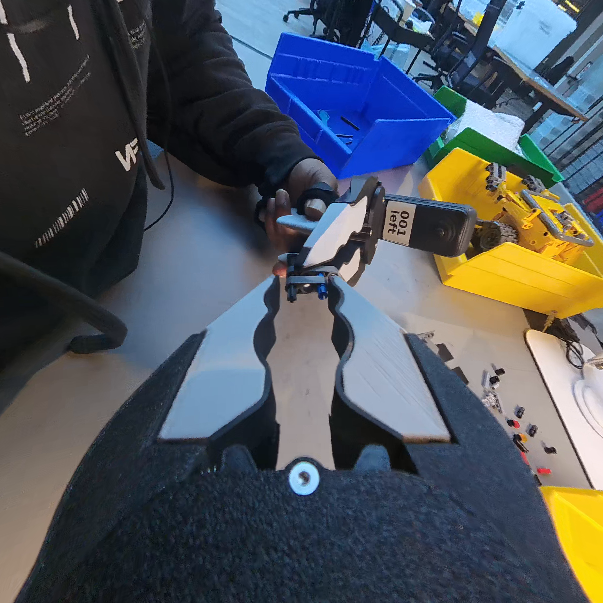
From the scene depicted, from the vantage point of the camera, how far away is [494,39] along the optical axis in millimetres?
2975

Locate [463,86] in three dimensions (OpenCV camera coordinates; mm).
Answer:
(1671, -2206, 2764)

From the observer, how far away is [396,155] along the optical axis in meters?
0.492

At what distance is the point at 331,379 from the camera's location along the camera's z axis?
25.1 centimetres

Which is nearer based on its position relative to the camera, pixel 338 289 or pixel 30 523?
pixel 338 289

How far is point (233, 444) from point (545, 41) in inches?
184.33

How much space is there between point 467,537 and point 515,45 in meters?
4.633

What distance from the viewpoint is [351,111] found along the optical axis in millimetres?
608

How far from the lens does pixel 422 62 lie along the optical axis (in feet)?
12.908

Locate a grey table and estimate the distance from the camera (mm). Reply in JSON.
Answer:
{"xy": [201, 247], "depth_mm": 278}

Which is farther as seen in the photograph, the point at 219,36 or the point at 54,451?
the point at 219,36

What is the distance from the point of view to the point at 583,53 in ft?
13.911

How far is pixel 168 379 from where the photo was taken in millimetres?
77

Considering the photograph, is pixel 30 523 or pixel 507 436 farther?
pixel 30 523

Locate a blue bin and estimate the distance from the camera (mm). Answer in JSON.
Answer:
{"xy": [354, 98], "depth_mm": 587}

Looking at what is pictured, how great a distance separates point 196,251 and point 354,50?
51.5cm

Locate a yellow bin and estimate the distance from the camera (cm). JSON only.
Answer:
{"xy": [521, 278], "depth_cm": 36.2}

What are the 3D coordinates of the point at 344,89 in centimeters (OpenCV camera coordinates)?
(8.9, -43.0, 55.2)

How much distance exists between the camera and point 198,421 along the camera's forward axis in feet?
0.217

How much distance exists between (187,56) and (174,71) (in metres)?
0.020
